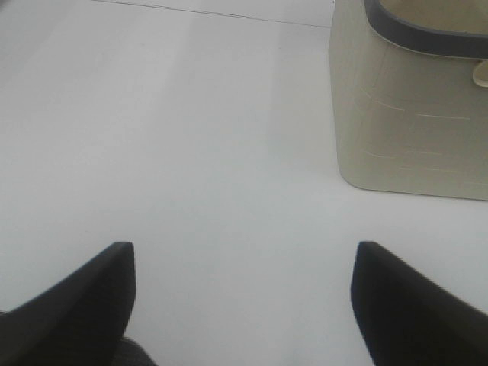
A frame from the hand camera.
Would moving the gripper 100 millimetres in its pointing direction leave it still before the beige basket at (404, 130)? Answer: yes
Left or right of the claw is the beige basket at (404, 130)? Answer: right
